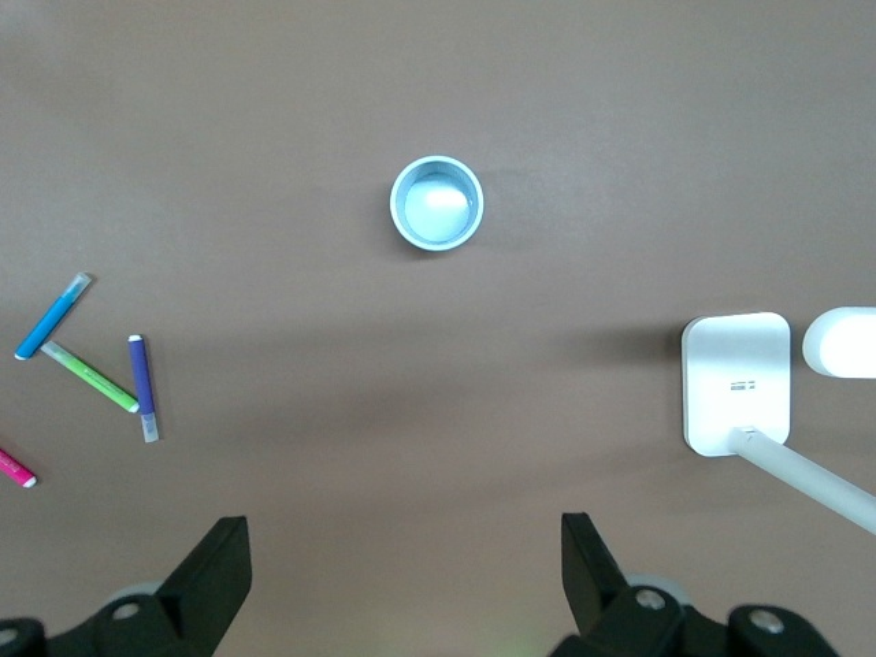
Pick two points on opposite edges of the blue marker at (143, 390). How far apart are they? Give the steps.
Real size: about 13.3 cm
Endpoints: (135, 336), (152, 441)
Apparent size = sqrt((152 - 135)^2 + (441 - 336)^2) = 106 px
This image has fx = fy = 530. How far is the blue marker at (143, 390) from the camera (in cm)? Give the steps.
Depth = focal length * real size / apparent size = 530 * 13.3 / 106 = 66.5 cm
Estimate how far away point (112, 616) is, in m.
0.101
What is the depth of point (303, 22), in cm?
57.7
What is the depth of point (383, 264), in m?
0.617
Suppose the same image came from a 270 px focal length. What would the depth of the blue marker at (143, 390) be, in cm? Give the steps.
Depth = focal length * real size / apparent size = 270 * 13.3 / 106 = 33.9 cm
